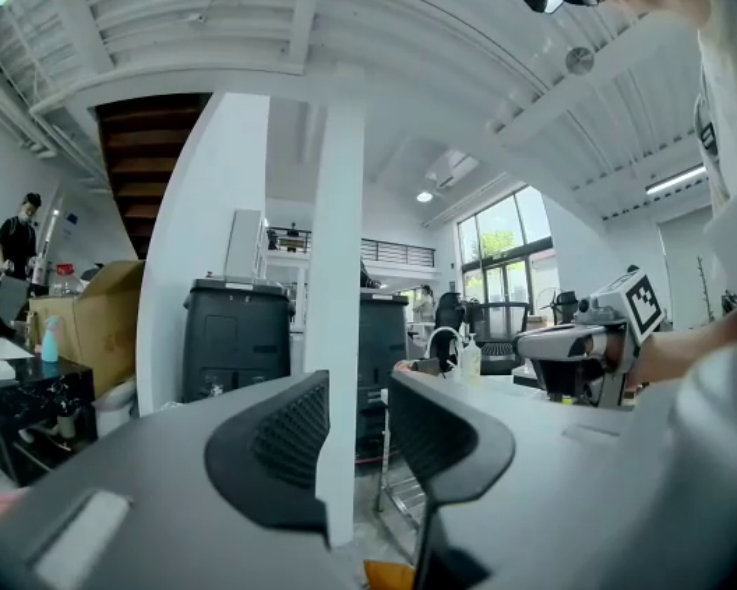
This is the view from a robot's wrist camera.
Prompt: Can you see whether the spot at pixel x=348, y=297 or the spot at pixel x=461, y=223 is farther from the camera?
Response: The spot at pixel x=461, y=223

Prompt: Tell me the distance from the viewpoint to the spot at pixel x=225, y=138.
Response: 1.14 meters

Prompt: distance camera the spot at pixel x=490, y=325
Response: 1.57 meters

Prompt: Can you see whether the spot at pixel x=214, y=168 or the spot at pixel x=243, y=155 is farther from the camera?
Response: The spot at pixel x=243, y=155

